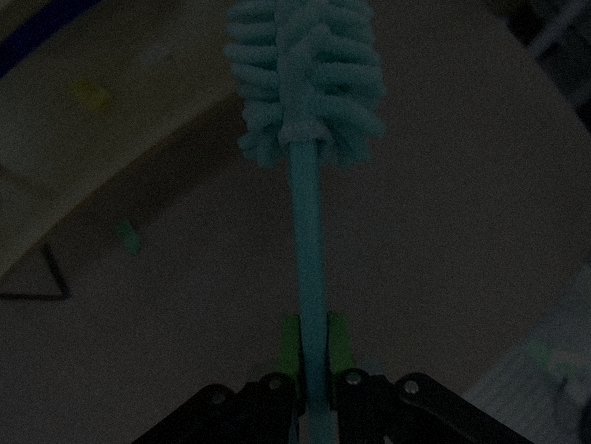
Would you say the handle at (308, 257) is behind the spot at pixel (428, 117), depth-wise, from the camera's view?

no

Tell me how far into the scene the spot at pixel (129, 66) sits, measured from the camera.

~28.0 centimetres

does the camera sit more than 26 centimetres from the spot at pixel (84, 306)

yes

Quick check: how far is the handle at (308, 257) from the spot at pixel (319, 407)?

~6.0 centimetres

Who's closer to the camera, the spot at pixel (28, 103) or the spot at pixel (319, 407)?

the spot at pixel (319, 407)

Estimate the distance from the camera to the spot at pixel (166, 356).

~38.8 centimetres

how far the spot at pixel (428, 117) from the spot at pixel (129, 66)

~37.8 centimetres

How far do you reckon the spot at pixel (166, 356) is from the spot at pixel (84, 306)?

~12.4 centimetres

